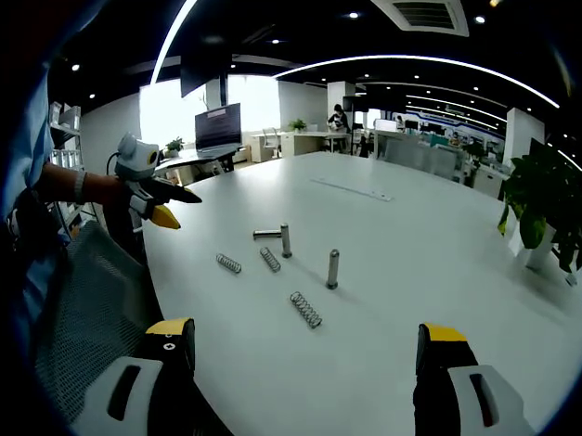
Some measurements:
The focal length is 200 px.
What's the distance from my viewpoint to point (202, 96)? 327.5 cm
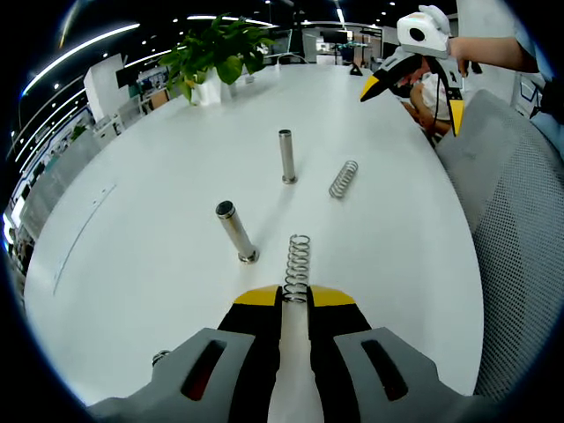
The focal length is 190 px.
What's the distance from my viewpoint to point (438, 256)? 12.2 cm
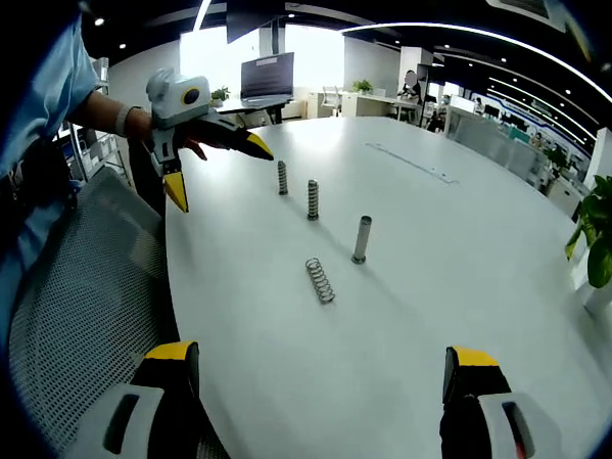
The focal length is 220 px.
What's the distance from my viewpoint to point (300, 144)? 61.3 cm
